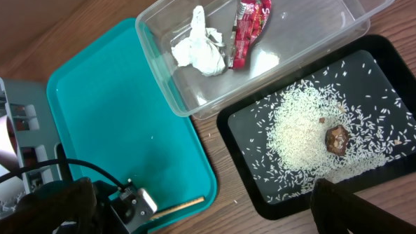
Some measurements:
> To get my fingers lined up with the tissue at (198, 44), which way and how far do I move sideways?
Left 0.8 cm.
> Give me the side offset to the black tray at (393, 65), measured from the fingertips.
Right 27.2 cm.
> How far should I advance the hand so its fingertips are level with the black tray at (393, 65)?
Roughly 24.7 cm.
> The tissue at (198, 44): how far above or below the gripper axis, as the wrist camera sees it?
Up 0.6 cm.
